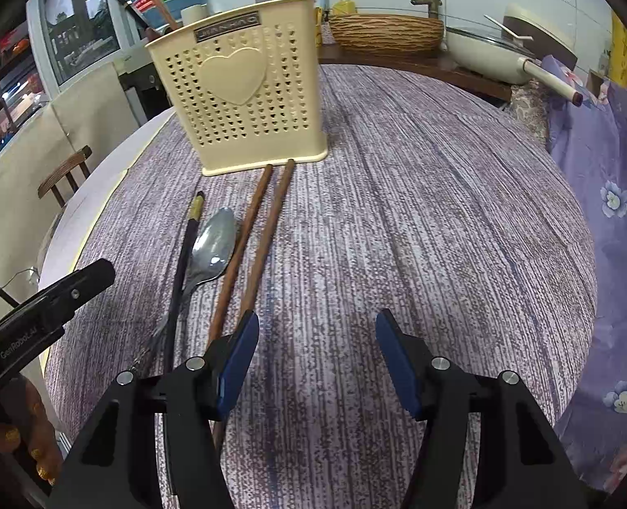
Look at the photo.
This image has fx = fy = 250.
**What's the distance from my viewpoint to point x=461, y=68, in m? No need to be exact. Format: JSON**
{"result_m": 0.48}

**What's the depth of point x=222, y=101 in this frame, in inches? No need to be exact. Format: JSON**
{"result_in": 7}

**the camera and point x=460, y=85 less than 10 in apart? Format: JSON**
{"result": false}

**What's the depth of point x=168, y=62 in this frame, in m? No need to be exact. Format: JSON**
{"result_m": 0.14}

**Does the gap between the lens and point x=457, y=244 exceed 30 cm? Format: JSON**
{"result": false}

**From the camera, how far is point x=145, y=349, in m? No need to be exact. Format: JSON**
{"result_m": 0.14}

